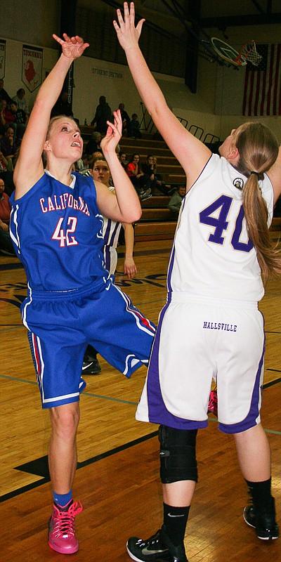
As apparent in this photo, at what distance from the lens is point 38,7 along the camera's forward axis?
59.4 ft

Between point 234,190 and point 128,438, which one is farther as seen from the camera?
point 128,438

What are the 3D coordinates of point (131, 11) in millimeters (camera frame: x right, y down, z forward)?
(-30, -935, 2422)

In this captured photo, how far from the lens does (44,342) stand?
8.65 ft

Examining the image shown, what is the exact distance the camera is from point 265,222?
2424 mm

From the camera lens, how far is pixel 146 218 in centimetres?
1603

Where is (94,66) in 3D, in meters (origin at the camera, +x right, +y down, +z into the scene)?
(-1.33, -6.19, 20.11)

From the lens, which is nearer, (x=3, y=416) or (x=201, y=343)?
(x=201, y=343)

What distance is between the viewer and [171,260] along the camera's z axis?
2.55 meters

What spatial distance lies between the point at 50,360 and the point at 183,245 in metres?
0.67

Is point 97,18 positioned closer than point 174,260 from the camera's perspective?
No

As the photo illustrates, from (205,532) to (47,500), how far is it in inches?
28.1

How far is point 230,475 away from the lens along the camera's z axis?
3375 mm

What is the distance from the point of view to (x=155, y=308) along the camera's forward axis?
761cm

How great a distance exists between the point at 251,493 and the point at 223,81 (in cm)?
2300

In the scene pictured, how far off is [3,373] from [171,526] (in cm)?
292

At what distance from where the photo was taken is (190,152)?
2391 millimetres

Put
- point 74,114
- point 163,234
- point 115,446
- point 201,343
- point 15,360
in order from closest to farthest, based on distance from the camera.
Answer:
point 201,343 < point 115,446 < point 15,360 < point 163,234 < point 74,114

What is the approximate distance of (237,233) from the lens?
7.99 feet

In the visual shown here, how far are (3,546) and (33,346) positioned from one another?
75 cm

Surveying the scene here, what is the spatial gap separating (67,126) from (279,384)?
293cm

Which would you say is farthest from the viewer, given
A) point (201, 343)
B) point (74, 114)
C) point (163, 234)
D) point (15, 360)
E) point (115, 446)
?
point (74, 114)

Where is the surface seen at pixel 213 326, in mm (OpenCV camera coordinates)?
(250, 156, 2400)
